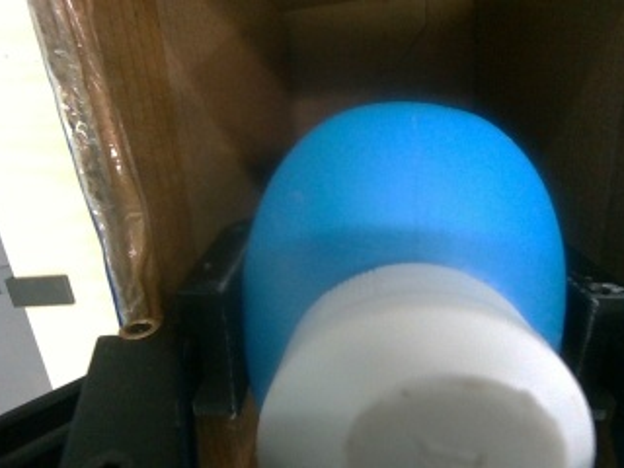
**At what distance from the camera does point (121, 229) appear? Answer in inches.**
About 2.9 inches

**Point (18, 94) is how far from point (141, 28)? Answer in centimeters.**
About 23.0 centimeters

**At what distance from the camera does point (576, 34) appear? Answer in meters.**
About 0.103 meters

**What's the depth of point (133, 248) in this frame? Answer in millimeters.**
About 76 millimeters

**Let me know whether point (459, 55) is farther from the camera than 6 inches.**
Yes

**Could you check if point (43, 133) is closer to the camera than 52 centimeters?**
Yes

